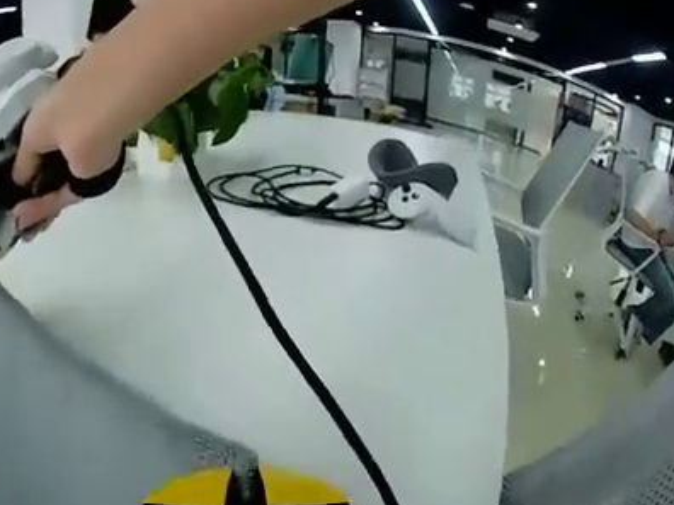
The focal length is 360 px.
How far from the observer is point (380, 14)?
5.150m

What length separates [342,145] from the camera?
38.53 inches

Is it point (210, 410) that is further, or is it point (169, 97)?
point (210, 410)

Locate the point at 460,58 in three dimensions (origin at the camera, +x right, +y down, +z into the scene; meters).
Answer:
(2.187, -3.231, 5.135)

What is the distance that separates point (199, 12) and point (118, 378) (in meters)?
0.224

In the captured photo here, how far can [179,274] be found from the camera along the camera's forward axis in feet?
1.060

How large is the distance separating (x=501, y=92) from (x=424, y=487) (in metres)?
6.247

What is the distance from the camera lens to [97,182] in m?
0.184

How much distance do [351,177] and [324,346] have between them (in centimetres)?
32.0

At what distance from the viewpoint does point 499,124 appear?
519.8 centimetres

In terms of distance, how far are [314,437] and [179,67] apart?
0.687ft

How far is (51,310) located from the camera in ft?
0.804

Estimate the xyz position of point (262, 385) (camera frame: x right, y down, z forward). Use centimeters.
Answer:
(-4.8, 8.7, 22.3)

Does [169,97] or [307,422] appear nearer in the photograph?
[169,97]

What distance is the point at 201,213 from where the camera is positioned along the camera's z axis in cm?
46.1

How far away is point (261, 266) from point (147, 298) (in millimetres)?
119

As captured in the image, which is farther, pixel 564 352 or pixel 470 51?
pixel 470 51

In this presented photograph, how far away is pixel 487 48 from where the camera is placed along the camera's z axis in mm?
5005

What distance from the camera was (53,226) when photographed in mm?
392

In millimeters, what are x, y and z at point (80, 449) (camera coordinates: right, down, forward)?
(-128, 99, 129)

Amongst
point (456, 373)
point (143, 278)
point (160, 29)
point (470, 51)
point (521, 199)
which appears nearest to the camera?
point (160, 29)

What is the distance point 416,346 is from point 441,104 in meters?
6.022

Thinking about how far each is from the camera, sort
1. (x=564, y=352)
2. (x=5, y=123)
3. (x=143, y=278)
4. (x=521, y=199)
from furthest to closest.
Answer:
(x=564, y=352) > (x=521, y=199) > (x=143, y=278) > (x=5, y=123)
